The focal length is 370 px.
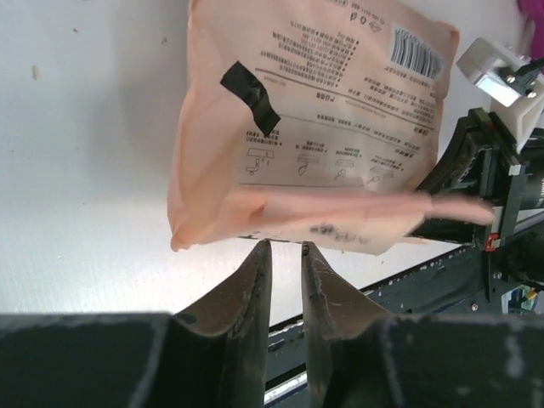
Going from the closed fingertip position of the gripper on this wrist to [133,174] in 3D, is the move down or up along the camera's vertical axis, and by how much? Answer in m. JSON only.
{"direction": "up", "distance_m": 0.037}

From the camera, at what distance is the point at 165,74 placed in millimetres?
243

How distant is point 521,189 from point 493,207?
24mm

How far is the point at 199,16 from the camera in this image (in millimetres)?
219

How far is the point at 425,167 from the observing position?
0.338 metres

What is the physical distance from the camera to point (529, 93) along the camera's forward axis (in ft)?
0.743

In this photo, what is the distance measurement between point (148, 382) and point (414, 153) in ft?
1.099

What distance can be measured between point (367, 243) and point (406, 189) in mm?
115

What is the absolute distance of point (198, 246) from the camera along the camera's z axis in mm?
264

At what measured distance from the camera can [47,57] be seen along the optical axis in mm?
210

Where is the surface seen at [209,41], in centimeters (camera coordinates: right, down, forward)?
(-3.7, -9.7, 21.8)

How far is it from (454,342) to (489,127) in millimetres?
288

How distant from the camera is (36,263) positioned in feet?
0.711

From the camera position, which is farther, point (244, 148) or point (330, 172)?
point (330, 172)

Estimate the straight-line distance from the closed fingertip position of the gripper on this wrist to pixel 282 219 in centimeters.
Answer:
7.4

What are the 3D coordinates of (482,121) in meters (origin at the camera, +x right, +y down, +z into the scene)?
(0.163, -0.064, 0.274)

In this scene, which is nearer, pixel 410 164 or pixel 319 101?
pixel 319 101

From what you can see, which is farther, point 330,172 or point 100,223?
point 330,172

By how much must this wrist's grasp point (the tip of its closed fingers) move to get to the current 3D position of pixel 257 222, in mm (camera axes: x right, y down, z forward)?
(-15, -7, 71)

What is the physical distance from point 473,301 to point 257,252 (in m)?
0.419

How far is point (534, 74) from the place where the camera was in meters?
0.216

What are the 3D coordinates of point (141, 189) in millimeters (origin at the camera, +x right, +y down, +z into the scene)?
(-84, -9, 241)

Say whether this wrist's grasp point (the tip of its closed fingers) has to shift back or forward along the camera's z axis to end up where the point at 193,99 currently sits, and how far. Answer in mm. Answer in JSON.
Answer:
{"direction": "forward", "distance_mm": 66}

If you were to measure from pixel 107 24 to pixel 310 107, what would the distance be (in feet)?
0.458

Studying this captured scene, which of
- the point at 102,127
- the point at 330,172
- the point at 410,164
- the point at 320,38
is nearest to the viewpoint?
the point at 102,127

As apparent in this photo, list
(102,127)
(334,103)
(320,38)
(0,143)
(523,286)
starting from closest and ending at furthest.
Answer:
(0,143)
(102,127)
(320,38)
(334,103)
(523,286)

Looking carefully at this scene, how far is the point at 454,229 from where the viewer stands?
31.1 cm
